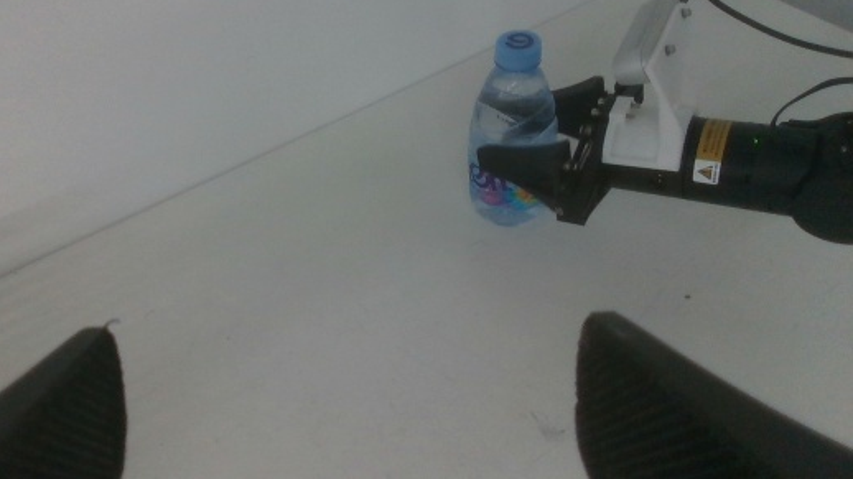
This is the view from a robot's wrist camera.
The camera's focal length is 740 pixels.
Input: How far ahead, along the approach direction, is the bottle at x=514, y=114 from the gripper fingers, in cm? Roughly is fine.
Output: about 41 centimeters
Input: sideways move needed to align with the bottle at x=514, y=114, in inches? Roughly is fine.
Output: right by 5 inches
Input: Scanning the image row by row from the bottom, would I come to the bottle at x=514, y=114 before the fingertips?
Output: no
